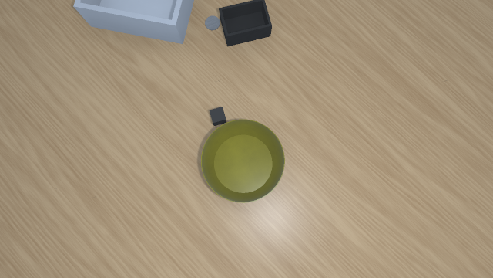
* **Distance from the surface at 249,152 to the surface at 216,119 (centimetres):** 7.0
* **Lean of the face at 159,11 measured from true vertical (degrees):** 90
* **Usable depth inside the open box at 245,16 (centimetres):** 3.1
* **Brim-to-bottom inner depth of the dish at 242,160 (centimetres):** 3.8
